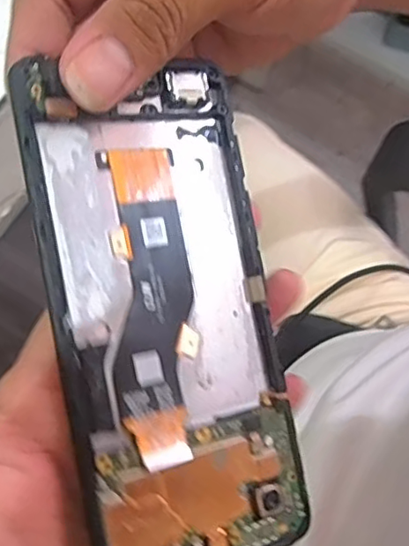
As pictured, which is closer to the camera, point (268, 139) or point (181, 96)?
point (181, 96)

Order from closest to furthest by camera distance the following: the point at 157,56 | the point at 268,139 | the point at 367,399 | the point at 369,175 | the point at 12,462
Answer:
the point at 12,462 < the point at 157,56 < the point at 367,399 < the point at 369,175 < the point at 268,139

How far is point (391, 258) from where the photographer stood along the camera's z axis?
538 mm

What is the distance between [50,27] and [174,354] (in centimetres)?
10.7

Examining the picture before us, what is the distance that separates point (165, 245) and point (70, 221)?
1.22 inches

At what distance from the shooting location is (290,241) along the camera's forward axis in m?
0.534

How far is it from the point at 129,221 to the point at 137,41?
0.051m

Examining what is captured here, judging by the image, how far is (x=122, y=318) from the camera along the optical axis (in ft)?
0.553

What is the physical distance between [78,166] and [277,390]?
0.095 metres

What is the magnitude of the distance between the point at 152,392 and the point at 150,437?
13mm

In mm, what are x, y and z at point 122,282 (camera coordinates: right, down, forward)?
(-25, 3, 171)

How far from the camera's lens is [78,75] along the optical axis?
160 mm

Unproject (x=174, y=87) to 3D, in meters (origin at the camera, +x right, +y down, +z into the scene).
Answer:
(-0.011, -0.059, 0.189)

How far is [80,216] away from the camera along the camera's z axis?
0.168 m

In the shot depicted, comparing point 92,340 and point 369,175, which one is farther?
point 369,175

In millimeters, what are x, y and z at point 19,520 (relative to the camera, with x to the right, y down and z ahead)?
(-49, 66, 143)

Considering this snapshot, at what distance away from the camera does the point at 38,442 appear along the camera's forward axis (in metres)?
0.154

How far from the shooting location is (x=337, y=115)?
1325 millimetres

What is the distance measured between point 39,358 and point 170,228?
0.057 m

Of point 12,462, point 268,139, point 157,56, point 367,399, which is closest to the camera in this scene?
point 12,462

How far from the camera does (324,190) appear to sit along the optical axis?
583mm

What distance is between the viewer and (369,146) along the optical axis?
1.348m

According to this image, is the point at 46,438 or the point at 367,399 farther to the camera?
the point at 367,399
